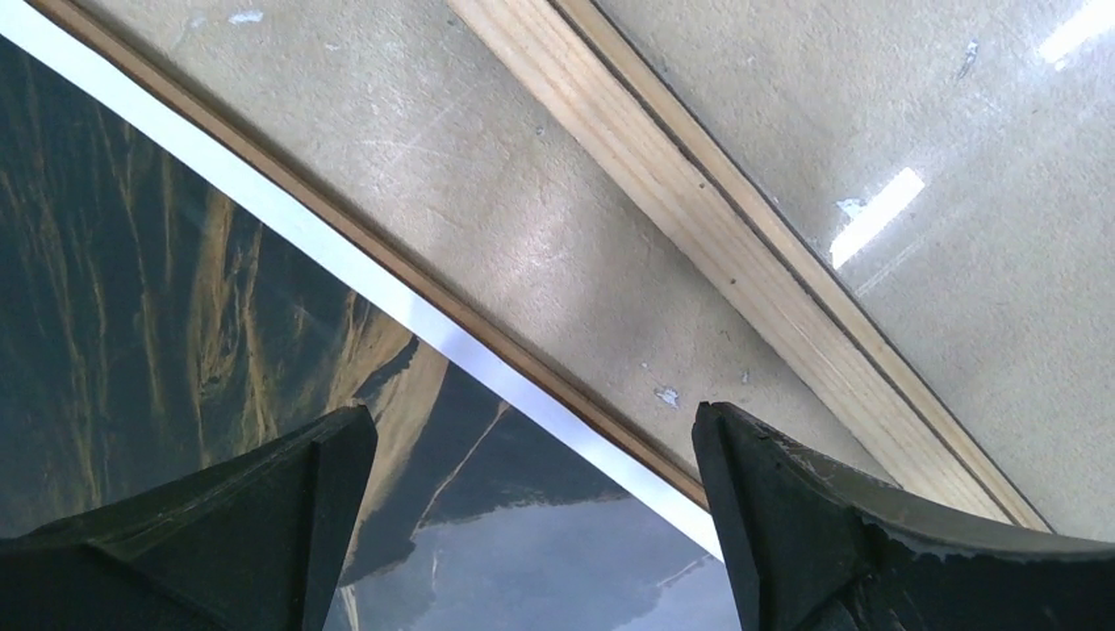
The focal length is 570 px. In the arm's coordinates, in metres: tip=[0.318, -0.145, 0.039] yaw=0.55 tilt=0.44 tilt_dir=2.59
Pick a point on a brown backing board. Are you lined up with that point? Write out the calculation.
Brown backing board: at (555, 40)
Where the gripper would land: (557, 369)
Offset right in the picture ≈ 0.000 m
Offset up in the picture ≈ 0.089 m
Picture right, in the arm's axes = (cos(yaw), sin(yaw)) = (cos(0.55), sin(0.55)) = (0.853, 0.523)
Picture up, in the arm's axes = (-sin(yaw), cos(yaw)) = (-0.523, 0.853)
Move = offset right × picture right + offset up × picture up = 0.000 × (0.853, 0.523) + 0.089 × (-0.523, 0.853) = (-0.047, 0.076) m
Goal = tip + move = (0.318, -0.145) + (-0.047, 0.076) = (0.271, -0.069) m
Distance to move = √((-0.047)² + 0.076²) = 0.089 m
Lined up (within 0.02 m)? 0.089 ≥ 0.02, so no
